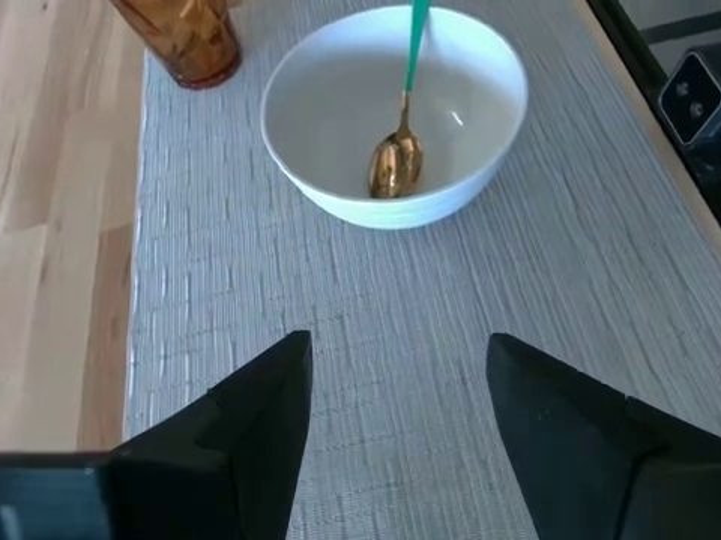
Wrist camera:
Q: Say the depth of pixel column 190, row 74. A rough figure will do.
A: around 394 mm
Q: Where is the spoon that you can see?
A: The spoon is in the bowl.
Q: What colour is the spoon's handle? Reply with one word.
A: Green
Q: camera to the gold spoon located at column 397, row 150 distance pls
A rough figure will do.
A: around 317 mm
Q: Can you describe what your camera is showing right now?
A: My two dark gripper fingers are over a grey textured mat on a wooden surface, with a white bowl holding a spoon and an amber glass further back.
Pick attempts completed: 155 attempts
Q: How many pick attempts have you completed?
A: 155 attempts
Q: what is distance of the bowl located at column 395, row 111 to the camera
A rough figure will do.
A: around 365 mm
